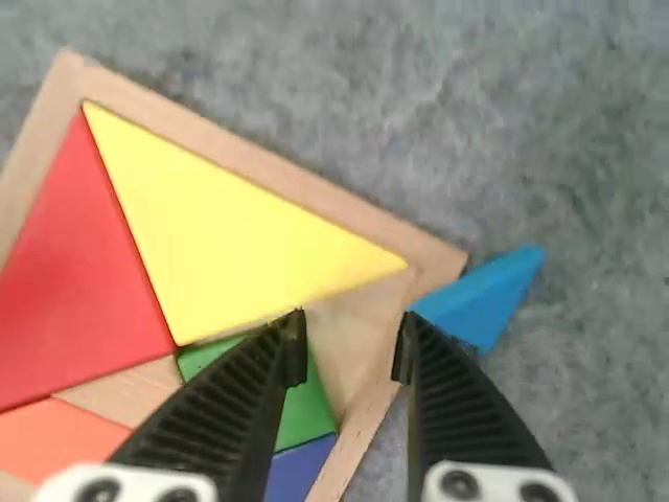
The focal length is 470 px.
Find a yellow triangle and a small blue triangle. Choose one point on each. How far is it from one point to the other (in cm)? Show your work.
Yellow triangle: pixel (233, 255), depth ≈ 13.9 cm
Small blue triangle: pixel (473, 309), depth ≈ 14.0 cm
Difference in the image plane ≈ 7.2 cm
Depth difference = 14.0 - 13.9 = 0.1 cm
Straight-line distance = √(difference in the image plane² + depth difference²) = √(7.2² + 0.1²) = 7.2 cm
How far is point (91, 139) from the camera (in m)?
0.13
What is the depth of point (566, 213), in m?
0.15
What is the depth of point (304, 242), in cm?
14.0
